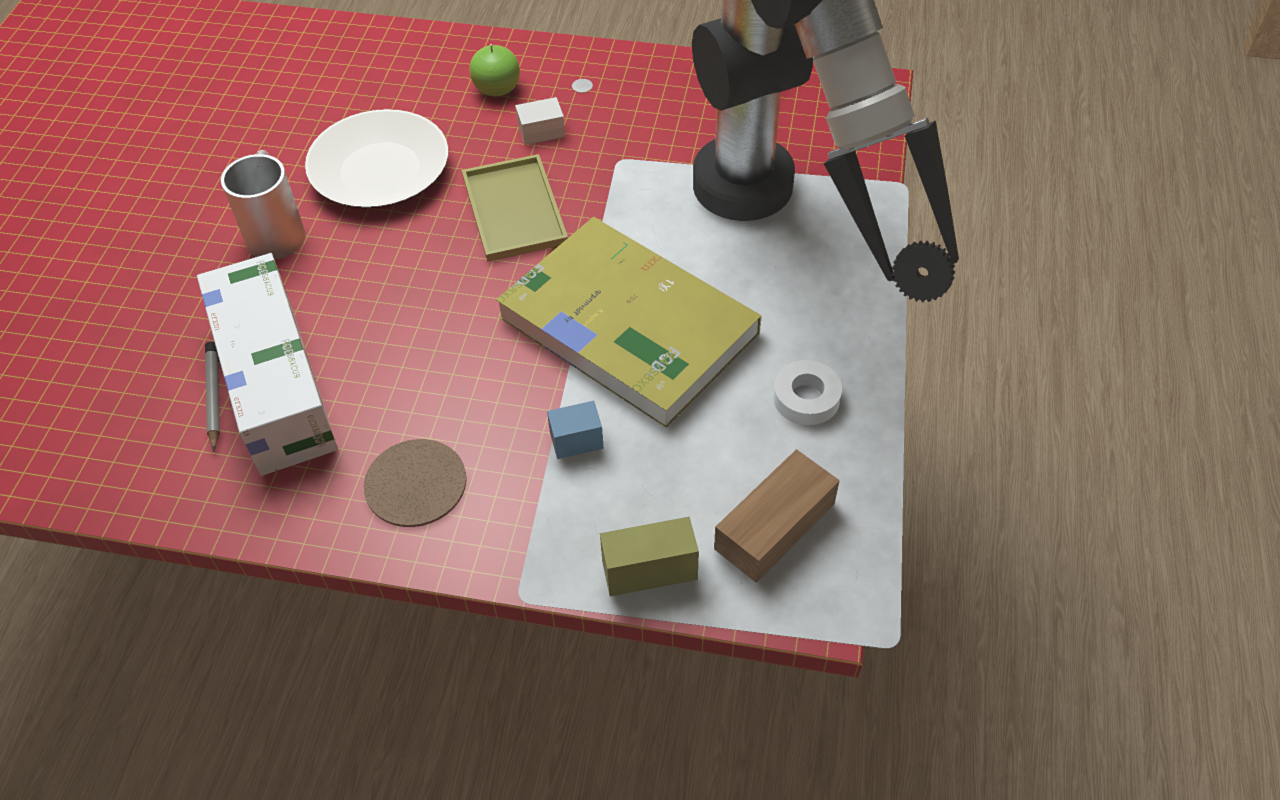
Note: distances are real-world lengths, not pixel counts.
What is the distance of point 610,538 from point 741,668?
2.796 ft

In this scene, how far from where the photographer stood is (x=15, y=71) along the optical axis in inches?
59.85

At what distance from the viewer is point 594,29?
108.81 inches

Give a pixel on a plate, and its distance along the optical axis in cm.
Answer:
[376,158], 140.5 cm

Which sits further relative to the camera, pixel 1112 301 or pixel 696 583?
pixel 1112 301

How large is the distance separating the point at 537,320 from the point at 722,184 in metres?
0.27

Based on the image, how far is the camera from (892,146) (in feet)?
4.62

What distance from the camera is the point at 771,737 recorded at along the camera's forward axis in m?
1.76

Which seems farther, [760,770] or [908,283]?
[760,770]

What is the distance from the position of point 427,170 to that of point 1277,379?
1.58 m

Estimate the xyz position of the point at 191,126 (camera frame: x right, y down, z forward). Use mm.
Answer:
(-540, -329, 1451)

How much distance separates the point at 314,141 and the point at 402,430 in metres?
0.42

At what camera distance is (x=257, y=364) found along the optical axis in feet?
3.73

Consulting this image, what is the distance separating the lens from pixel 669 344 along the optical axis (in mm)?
1197

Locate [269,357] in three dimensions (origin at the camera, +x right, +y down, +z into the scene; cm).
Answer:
(-35.1, -4.0, 114.1)

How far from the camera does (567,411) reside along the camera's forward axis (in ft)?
3.74

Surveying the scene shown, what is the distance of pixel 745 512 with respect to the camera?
1067 mm

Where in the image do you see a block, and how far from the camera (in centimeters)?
(575,429), 112.8 centimeters

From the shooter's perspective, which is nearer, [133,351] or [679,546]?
[679,546]
